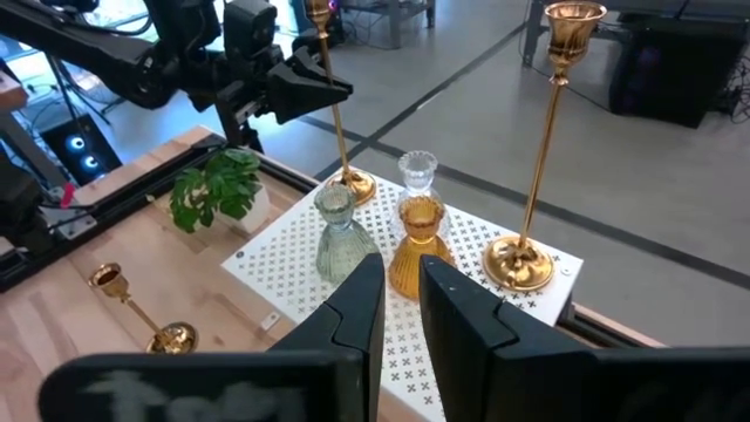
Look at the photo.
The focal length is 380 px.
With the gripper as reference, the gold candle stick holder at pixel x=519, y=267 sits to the right.
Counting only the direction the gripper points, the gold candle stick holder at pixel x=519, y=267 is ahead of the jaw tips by 9 in.
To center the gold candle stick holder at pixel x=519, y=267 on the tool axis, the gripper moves 5 in to the right and 5 in down.
